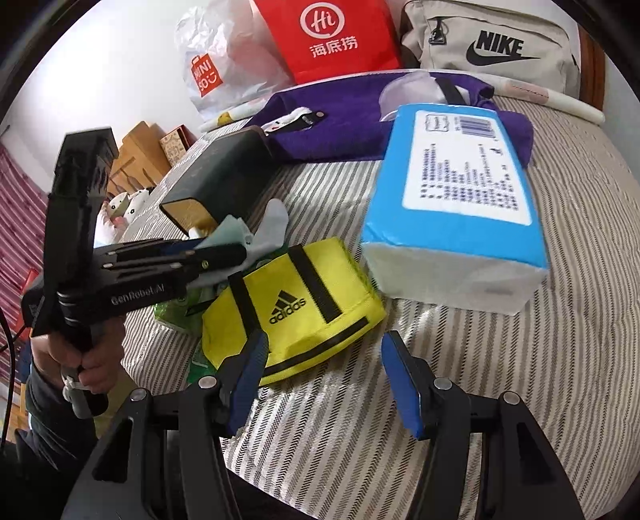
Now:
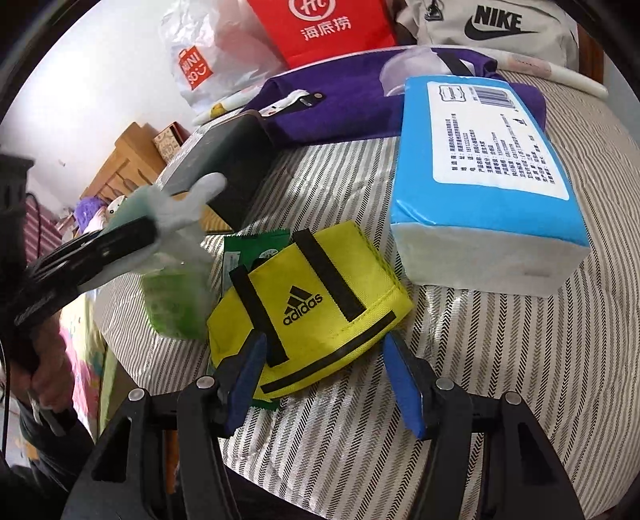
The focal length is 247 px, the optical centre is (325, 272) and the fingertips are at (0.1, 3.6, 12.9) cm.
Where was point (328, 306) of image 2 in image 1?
[310, 309]
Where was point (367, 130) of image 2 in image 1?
[362, 151]
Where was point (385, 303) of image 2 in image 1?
[359, 309]
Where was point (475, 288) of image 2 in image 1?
[442, 303]
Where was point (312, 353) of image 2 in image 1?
[291, 349]
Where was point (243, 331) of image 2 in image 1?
[234, 328]
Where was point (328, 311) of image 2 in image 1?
[310, 314]
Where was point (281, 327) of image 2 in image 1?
[267, 326]
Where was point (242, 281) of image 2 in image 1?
[237, 283]
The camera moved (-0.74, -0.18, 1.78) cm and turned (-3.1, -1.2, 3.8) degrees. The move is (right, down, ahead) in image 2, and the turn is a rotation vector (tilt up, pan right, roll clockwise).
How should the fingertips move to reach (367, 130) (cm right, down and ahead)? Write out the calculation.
Match in image 1: (362, 151)
Lens distortion: too large to triangulate
Estimated depth ~ 20.0 cm
Right of the camera ~ 4.0 cm
Down from the camera ~ -13.3 cm
From the fingertips = (right, down, depth) - fingertips = (4.0, -13.3, 20.0) - (0.1, 3.6, 12.9) = (3.9, -16.9, 7.1) cm
Between the fingers? no
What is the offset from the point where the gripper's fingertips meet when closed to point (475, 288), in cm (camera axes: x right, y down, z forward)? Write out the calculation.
Match in image 1: (442, 303)
Lens distortion: too large to triangulate
Estimated depth ~ 11.1 cm
Right of the camera ~ 7.8 cm
Down from the camera ~ 0.8 cm
From the fingertips = (right, down, depth) - fingertips = (7.8, 0.8, 11.1) - (0.1, 3.6, 12.9) = (7.7, -2.8, -1.8) cm
Between the fingers? no
